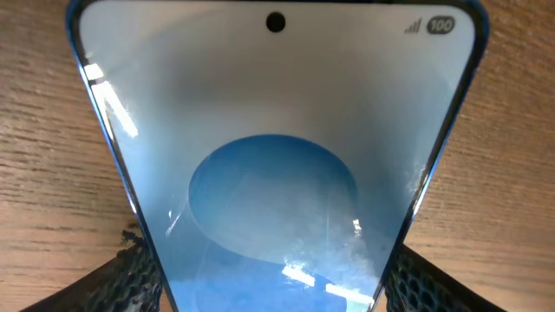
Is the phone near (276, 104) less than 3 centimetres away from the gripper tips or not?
no
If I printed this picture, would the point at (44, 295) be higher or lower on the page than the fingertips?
lower
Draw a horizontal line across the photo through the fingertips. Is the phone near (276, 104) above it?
yes
